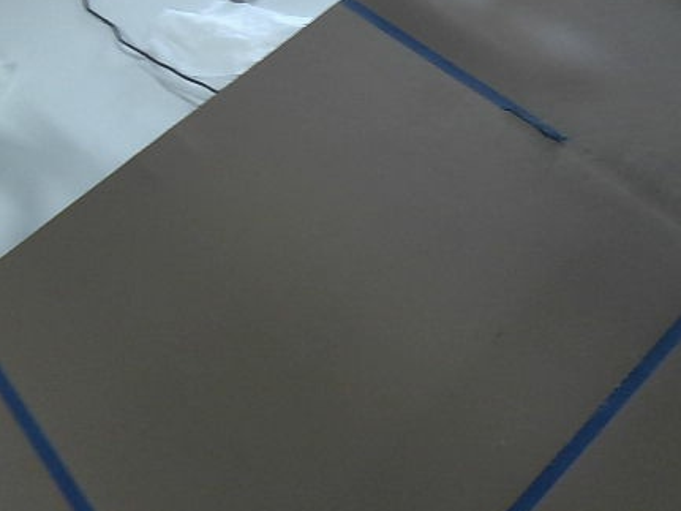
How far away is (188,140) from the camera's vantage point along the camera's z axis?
1.778ft

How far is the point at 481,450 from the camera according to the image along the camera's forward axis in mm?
422

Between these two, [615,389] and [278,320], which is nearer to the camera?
[615,389]

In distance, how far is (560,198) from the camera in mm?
488

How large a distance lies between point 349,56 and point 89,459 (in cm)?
33.6

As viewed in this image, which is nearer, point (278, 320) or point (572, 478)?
point (572, 478)

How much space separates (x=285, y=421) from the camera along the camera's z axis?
17.43 inches

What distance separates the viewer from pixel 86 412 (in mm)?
458

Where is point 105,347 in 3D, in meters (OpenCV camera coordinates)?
(-0.148, 0.058, 0.475)

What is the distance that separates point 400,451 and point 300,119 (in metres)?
0.250

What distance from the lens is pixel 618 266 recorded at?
463 millimetres

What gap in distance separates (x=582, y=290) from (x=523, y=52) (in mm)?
198

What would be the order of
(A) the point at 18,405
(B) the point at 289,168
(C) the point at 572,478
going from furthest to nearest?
(B) the point at 289,168 > (A) the point at 18,405 > (C) the point at 572,478

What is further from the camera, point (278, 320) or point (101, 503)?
point (278, 320)

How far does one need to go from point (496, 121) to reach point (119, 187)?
27.5 cm

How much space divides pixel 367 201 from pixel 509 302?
0.119 m

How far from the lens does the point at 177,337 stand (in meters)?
0.473

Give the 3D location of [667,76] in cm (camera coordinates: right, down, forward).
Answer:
(24.1, -13.2, 52.4)

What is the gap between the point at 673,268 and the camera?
45.9 centimetres

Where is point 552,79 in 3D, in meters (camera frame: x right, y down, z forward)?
(0.158, -0.131, 0.534)

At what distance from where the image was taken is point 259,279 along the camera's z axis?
0.486 meters

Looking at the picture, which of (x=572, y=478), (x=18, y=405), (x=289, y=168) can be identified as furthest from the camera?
(x=289, y=168)

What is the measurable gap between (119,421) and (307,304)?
0.132 metres
